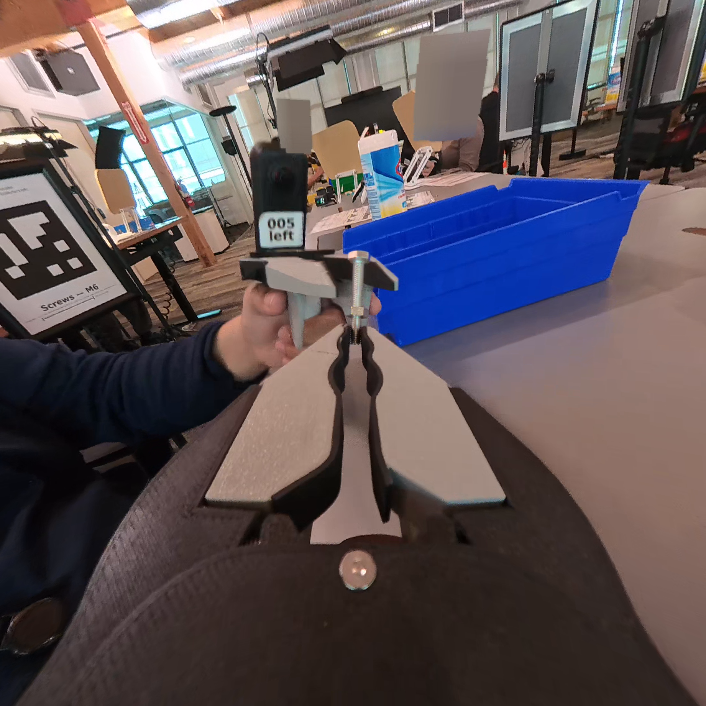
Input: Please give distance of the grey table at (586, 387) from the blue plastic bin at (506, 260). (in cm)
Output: 14.6 centimeters
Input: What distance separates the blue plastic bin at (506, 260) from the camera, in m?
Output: 0.316 meters
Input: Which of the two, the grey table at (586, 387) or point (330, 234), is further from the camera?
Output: point (330, 234)
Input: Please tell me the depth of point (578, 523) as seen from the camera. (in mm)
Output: 59 millimeters
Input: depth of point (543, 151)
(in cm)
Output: 358.1 centimeters
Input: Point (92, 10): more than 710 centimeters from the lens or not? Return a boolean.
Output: false
